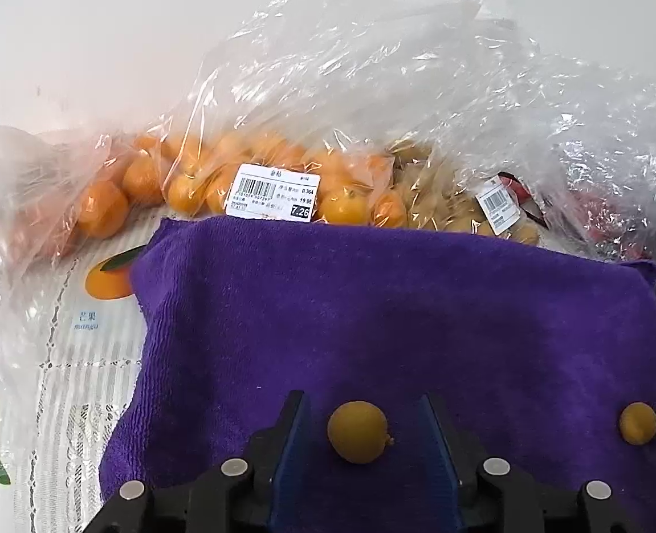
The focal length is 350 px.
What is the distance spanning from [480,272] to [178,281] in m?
0.164

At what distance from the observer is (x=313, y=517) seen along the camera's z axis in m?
0.111

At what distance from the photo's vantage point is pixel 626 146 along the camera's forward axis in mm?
199

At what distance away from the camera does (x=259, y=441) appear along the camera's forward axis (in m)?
0.085

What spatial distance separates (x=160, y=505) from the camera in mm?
62

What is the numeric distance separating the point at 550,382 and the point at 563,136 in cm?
20.7

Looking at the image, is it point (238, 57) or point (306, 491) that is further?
point (238, 57)

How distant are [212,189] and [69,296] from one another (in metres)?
0.116

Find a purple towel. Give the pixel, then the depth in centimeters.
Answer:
(399,315), 18.3 centimeters

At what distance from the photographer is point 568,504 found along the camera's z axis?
0.052m

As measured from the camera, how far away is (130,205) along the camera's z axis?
225mm

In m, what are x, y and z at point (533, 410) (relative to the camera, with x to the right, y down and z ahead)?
(0.108, 0.074, 0.150)

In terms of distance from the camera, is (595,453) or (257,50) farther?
(257,50)

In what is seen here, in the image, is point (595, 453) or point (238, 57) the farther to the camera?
point (238, 57)

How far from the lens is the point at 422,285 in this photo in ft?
0.628

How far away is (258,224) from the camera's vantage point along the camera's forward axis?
17.7 cm

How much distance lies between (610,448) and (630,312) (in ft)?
0.384

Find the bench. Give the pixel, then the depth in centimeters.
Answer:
(80,372), 14.5 centimeters

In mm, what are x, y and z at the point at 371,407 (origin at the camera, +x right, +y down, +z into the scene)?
(17, 55, 128)
